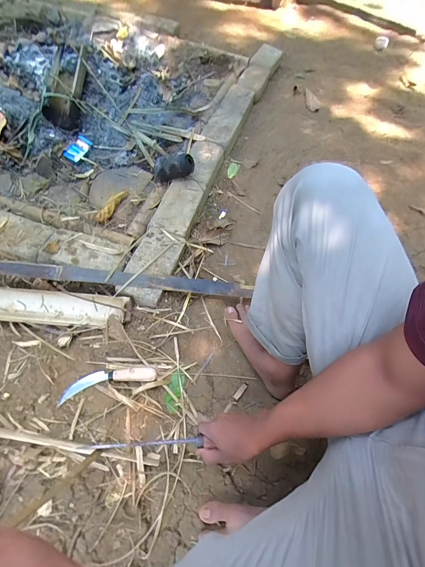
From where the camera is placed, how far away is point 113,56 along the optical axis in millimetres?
1436

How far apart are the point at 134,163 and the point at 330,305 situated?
860 mm

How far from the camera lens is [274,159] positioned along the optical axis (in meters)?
1.099

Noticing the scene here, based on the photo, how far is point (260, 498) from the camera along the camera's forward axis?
552mm

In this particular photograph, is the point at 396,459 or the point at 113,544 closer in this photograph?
the point at 396,459

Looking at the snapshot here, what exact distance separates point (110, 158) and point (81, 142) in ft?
0.401

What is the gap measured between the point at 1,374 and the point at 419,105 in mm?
1911

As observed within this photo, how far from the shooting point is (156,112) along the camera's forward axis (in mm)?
1162

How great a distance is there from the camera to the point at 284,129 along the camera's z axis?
3.746 ft

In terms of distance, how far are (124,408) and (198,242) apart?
47.1cm

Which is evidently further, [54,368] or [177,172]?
[177,172]

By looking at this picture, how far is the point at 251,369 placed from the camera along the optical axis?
0.652 m

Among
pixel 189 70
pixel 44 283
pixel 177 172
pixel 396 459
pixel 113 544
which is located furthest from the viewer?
pixel 189 70

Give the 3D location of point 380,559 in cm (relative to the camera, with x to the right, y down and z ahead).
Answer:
(16.4, 26.9, 27.9)

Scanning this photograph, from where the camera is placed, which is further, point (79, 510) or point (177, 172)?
point (177, 172)

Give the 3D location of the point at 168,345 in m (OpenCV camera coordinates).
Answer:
(-0.102, 0.146, 0.670)

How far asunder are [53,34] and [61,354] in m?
1.815

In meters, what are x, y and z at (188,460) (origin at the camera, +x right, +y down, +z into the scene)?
(-0.049, 0.350, 0.566)

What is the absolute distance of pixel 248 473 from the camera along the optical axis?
568 millimetres

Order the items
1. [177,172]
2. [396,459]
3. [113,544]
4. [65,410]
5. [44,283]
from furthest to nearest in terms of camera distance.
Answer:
[177,172]
[44,283]
[65,410]
[113,544]
[396,459]

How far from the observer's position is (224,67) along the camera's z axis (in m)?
1.413

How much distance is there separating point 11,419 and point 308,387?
592mm

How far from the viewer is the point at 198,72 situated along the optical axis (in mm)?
1424
